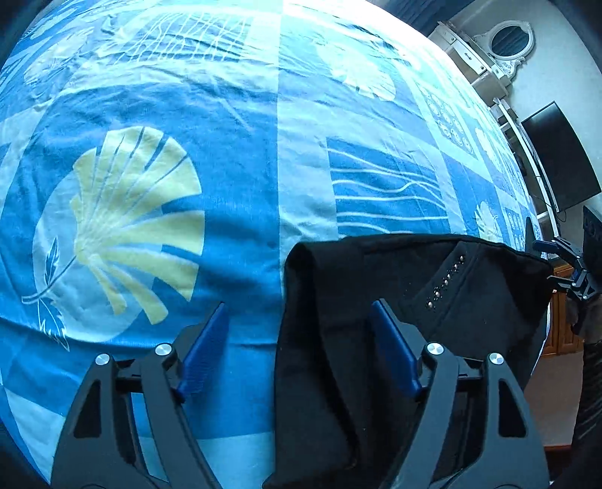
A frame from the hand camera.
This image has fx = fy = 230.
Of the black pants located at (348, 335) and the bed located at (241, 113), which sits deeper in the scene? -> bed
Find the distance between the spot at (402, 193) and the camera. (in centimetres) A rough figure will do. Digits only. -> 18
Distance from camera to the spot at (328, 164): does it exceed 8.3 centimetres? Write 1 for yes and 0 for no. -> 1
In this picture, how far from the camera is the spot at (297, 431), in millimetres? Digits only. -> 96
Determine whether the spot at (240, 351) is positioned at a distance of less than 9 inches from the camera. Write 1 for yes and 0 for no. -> 1
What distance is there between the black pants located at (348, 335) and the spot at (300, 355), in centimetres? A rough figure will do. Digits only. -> 3
